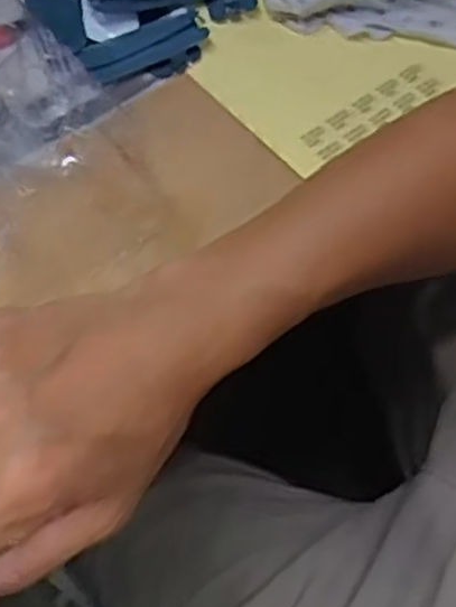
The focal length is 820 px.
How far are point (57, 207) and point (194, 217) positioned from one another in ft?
0.228

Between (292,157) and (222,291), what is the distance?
0.118 metres

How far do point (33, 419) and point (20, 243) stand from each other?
0.412 feet

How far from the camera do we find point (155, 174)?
1.463 ft

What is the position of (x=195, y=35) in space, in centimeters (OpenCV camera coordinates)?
(-2.1, -16.5, 49.4)

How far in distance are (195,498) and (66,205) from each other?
0.783 feet

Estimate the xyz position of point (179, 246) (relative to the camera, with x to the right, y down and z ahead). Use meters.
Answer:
(-0.024, -0.030, 0.433)

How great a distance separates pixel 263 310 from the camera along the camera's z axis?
364 millimetres

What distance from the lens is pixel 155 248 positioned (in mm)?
431

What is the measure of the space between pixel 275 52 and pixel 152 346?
227 mm

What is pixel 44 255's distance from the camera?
429mm

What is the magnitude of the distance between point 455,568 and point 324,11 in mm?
347

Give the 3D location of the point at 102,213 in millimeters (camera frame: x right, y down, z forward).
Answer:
(-64, -48, 436)

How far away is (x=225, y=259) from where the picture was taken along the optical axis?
38.2 cm

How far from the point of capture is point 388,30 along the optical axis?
19.54 inches

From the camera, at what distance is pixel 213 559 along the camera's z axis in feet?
1.784

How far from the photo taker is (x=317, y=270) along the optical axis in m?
0.367

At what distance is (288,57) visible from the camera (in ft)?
1.609
